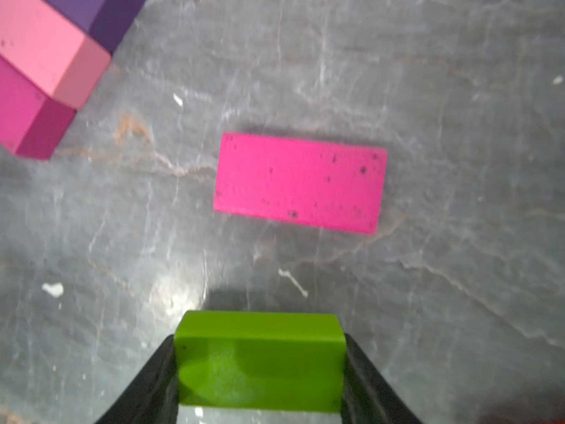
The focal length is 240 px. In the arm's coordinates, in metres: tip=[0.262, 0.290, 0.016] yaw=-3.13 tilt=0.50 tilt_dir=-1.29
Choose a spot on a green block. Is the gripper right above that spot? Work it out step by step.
Green block: pixel (260, 359)
Going straight down, the gripper lands at: (259, 346)
Error right in the image: about 0.002 m
Error up in the image: about 0.002 m
Image right, in the arm's axes = (cos(yaw), sin(yaw)) = (cos(-3.13), sin(-3.13)) = (-1.000, -0.012)
Image up, in the arm's axes = (-sin(yaw), cos(yaw)) = (0.012, -1.000)
Move = error right * image right + error up * image up = 0.002 * (-1.000, -0.012) + 0.002 * (0.012, -1.000) = (-0.002, -0.002) m
New position = tip + move = (0.262, 0.290) + (-0.002, -0.002) = (0.260, 0.288) m
Length of the move = sqrt((-0.002)^2 + (-0.002)^2) = 0.003 m
Lined up (within 0.02 m)? 0.003 < 0.02, so yes
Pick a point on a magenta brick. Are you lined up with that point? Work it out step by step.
Magenta brick: pixel (301, 183)
Going straight down, the gripper lands at: (259, 346)
Error right in the image: about 0.016 m
Error up in the image: about 0.061 m
Image right, in the arm's axes = (cos(yaw), sin(yaw)) = (cos(-3.13), sin(-3.13)) = (-1.000, -0.012)
Image up, in the arm's axes = (-sin(yaw), cos(yaw)) = (0.012, -1.000)
Move = error right * image right + error up * image up = 0.016 * (-1.000, -0.012) + 0.061 * (0.012, -1.000) = (-0.015, -0.061) m
New position = tip + move = (0.262, 0.290) + (-0.015, -0.061) = (0.247, 0.229) m
Length of the move = sqrt((-0.015)^2 + (-0.061)^2) = 0.063 m
Lined up (within 0.02 m)? 0.063 >= 0.02, so no
